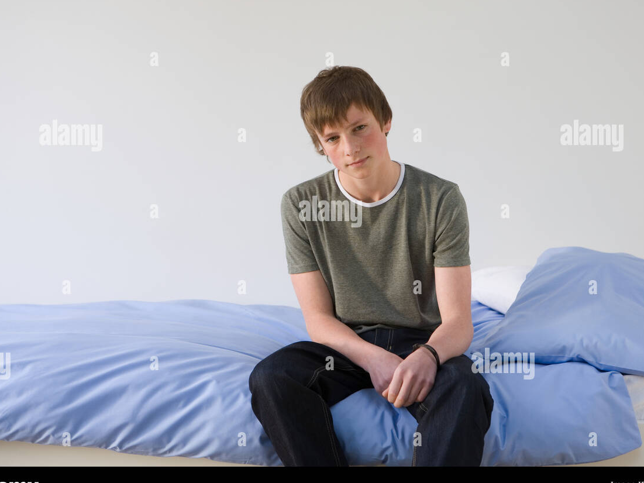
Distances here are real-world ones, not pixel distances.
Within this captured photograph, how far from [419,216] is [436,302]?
0.70 feet

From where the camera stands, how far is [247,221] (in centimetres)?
274

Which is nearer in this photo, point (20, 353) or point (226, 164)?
point (20, 353)

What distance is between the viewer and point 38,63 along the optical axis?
2.81 metres

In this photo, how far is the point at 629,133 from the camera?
2.49m

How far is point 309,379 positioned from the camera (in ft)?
4.10

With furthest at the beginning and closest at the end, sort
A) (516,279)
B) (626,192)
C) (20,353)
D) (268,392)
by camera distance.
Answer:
(626,192)
(516,279)
(20,353)
(268,392)

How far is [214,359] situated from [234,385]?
112mm

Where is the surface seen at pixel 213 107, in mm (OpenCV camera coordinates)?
(-464, -572, 2723)

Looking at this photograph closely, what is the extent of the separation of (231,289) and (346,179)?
1.43m

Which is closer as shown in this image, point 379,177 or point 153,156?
point 379,177

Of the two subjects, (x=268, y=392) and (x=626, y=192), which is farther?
(x=626, y=192)

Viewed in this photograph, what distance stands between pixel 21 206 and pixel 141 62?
83cm

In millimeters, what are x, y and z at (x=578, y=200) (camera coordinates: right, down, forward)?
(1030, -165, 2542)

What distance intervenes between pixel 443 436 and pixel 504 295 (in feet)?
3.15

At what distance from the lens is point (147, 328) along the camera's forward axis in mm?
1690

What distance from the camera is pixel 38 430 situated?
1.29 m

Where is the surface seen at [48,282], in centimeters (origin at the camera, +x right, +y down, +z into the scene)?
(-122, 18, 286)

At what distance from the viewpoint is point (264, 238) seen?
2748 millimetres

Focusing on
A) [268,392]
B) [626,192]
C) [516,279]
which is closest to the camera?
[268,392]

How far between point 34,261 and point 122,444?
72.5 inches

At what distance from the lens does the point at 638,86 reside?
8.15 feet

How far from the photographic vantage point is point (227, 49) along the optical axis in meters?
2.71
